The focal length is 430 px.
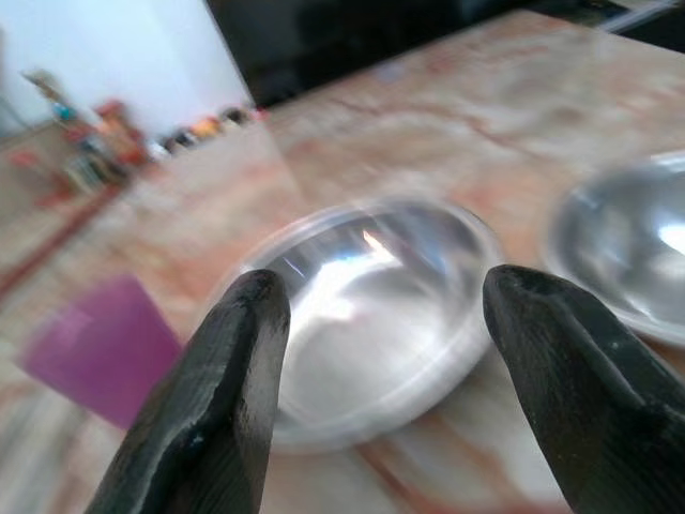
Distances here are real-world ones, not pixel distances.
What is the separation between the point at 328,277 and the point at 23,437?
0.236 meters

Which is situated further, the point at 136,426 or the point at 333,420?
the point at 333,420

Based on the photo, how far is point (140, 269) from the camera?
0.469 meters

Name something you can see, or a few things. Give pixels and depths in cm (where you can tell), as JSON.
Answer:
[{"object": "cup", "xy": [102, 347]}, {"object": "small bowl", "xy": [630, 262], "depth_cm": 20.1}, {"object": "large bowl", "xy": [353, 311], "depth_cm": 26.3}]

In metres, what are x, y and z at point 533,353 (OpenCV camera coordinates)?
(0.035, 0.019, 0.079)

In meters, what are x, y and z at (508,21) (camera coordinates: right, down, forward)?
(0.307, -0.423, 0.787)

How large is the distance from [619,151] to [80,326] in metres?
0.366

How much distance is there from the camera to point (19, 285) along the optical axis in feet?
1.932

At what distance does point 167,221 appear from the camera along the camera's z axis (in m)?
0.577

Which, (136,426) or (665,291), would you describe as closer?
(136,426)

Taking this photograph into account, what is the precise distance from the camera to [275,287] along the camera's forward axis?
92 mm

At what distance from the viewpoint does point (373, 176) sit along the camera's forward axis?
436mm

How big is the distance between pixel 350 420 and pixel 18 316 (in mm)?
473

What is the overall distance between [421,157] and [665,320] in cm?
27.8

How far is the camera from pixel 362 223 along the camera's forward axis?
0.891 ft

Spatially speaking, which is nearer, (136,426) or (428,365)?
(136,426)

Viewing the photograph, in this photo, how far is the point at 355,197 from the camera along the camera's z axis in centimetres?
41.1

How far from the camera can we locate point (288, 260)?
0.923 feet
